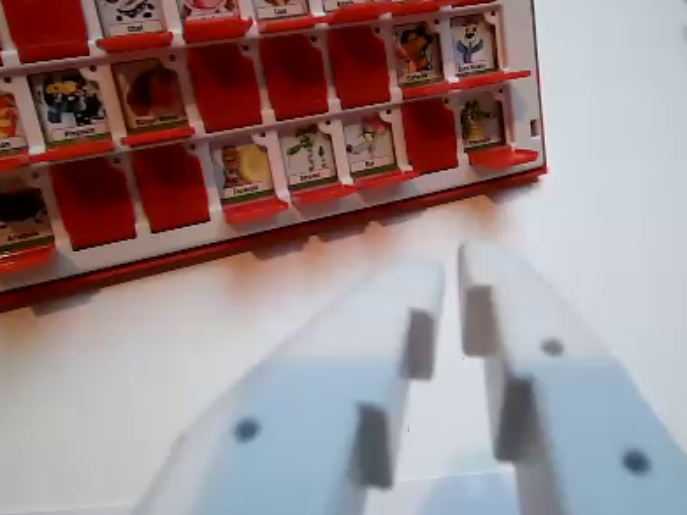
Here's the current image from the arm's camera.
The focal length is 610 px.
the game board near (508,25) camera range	0.292 meters
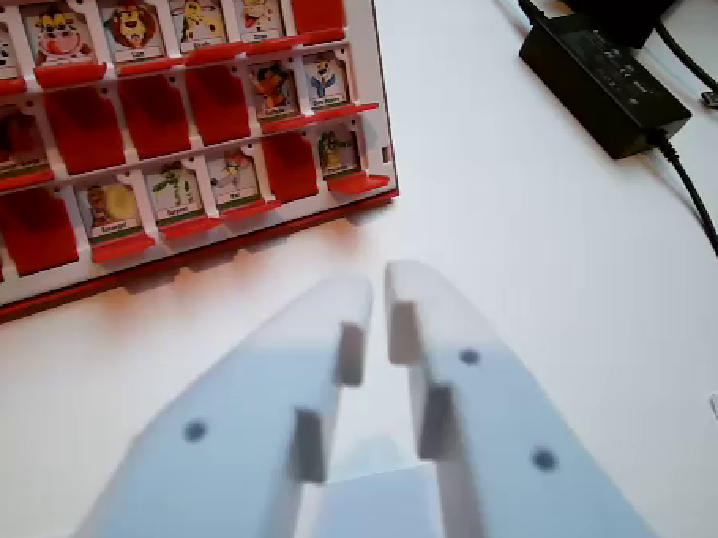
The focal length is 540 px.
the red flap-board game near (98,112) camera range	0.238 meters
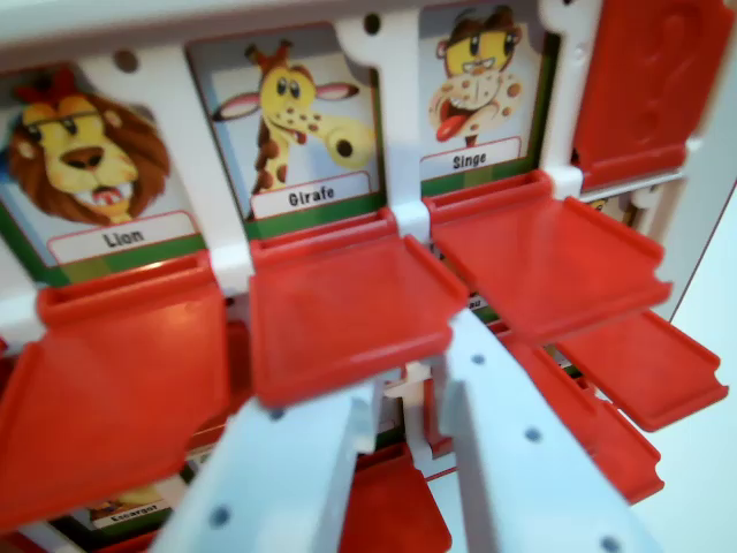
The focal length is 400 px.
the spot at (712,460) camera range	0.149 meters
